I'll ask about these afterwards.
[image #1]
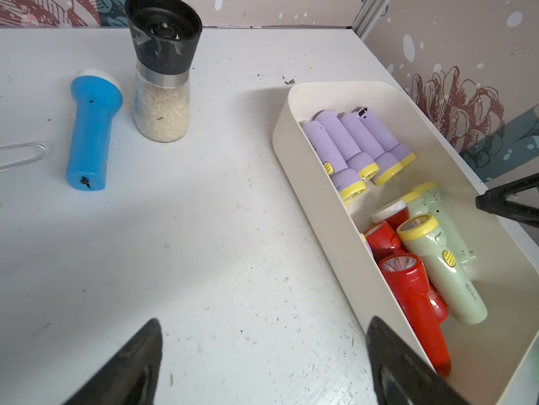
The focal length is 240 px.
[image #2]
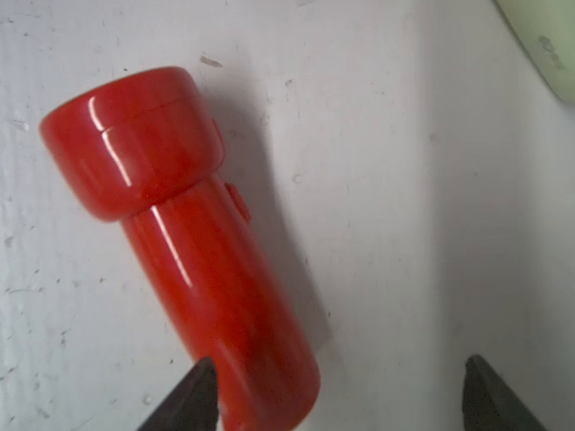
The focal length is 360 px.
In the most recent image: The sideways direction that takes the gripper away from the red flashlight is right.
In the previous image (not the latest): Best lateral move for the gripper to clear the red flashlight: left.
